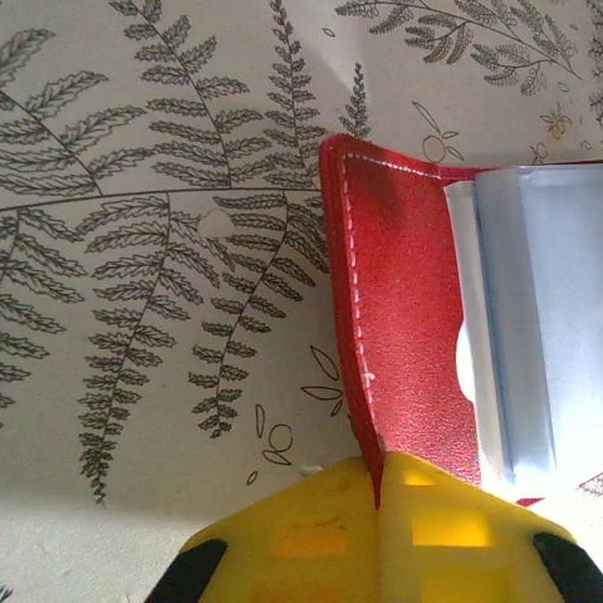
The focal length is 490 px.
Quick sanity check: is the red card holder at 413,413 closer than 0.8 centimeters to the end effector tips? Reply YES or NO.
NO
